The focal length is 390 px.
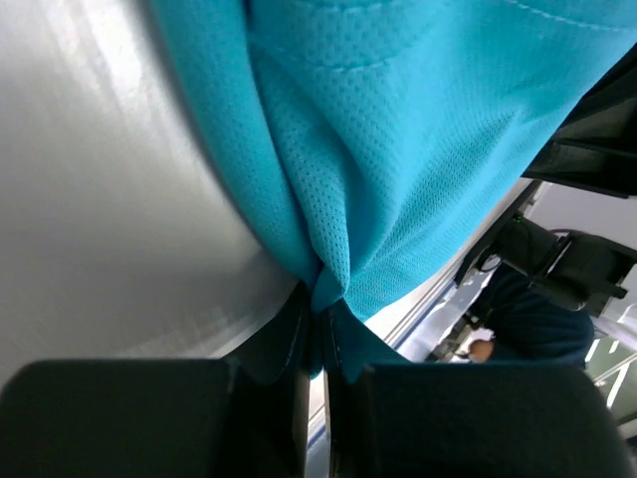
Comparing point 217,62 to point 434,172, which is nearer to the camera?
point 217,62

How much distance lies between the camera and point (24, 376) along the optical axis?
33mm

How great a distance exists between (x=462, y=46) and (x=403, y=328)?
0.33 m

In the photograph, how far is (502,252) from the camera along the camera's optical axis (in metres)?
0.50

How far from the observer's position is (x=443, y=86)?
0.384ft

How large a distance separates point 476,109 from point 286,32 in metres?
0.08

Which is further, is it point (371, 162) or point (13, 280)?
point (371, 162)

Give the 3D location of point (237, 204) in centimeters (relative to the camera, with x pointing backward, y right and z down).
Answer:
(-9.7, -2.1, -1.0)

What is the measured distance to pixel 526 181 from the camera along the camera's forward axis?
504mm

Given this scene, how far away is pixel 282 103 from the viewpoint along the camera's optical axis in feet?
0.29

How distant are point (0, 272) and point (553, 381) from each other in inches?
3.00

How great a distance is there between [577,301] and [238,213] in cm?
46.8

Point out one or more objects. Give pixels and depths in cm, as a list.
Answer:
- cloth (398, 149): 10.5 cm

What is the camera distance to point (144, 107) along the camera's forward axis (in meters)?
0.07

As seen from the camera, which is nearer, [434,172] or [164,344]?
[164,344]

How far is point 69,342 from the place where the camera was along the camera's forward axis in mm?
80

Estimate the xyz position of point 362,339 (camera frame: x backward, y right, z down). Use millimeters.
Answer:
(-90, 10, 22)

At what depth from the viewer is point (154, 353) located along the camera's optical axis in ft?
0.34
